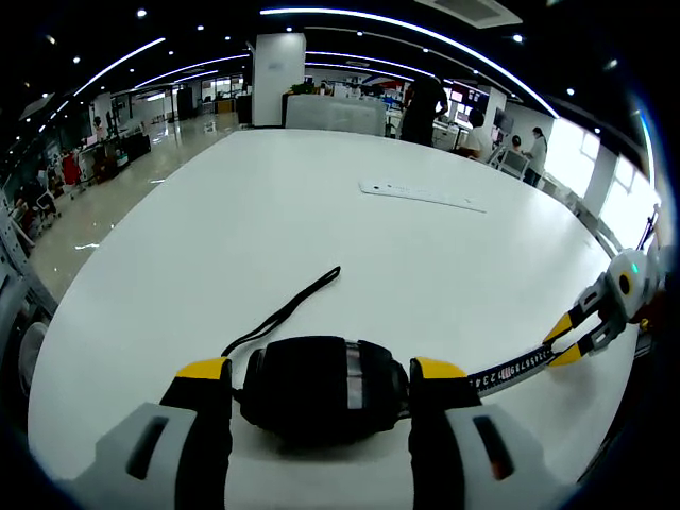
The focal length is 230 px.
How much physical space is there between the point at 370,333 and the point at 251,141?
81.6 centimetres

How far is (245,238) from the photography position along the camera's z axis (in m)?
0.287

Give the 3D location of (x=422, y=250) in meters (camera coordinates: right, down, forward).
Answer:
(0.130, -0.019, 0.291)

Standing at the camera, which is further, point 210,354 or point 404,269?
point 404,269

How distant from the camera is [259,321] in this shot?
0.647 ft

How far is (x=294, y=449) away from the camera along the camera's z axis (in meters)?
0.118

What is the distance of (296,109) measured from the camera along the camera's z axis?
0.920m

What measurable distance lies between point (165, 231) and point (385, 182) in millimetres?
442

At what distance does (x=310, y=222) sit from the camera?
32.1 cm

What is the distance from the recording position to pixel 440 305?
0.221 metres

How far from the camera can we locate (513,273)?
0.876 ft

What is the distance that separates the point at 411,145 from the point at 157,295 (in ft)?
3.394

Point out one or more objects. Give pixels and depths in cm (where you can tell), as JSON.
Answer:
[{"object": "tape measure", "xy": [324, 387], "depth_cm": 7.9}, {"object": "office", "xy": [159, 112]}]

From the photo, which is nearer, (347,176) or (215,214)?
(215,214)

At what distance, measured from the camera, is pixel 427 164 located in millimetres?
633

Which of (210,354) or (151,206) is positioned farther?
(151,206)

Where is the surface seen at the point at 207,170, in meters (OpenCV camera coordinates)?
(-0.315, -0.245, 0.495)
